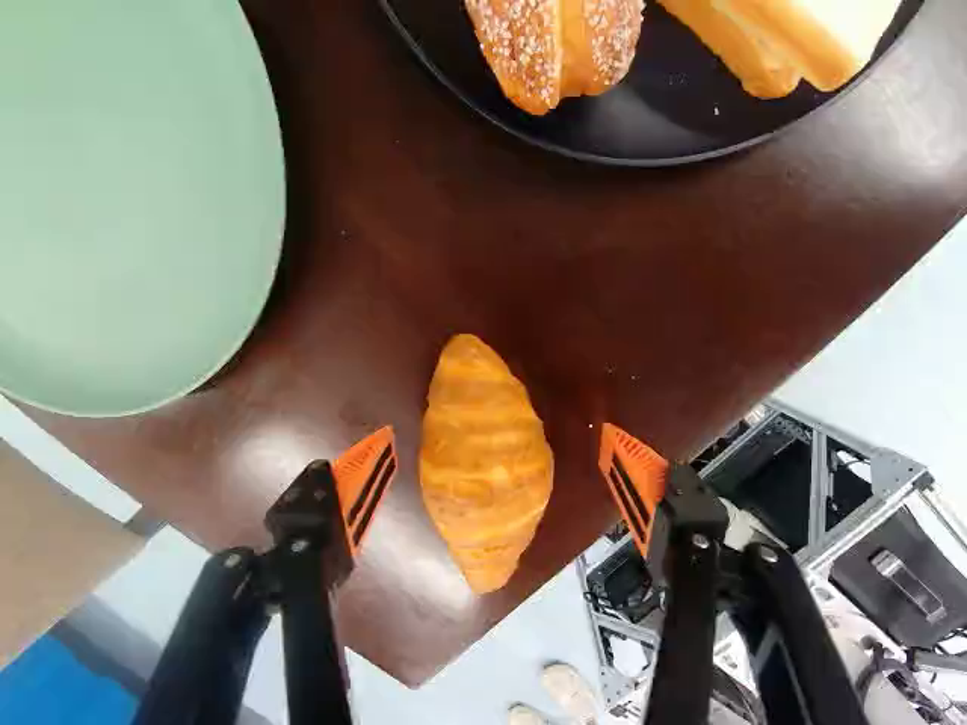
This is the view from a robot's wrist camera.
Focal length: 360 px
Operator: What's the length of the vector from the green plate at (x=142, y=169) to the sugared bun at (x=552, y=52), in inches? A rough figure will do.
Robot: 8in.
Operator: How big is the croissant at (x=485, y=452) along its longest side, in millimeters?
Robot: 127mm.
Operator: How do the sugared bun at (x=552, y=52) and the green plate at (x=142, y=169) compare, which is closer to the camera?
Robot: The sugared bun.
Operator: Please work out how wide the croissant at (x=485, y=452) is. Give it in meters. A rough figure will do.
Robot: 0.07m.
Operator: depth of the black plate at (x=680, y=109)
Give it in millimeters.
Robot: 160mm.
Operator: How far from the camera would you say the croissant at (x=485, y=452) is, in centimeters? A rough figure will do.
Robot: 17cm.
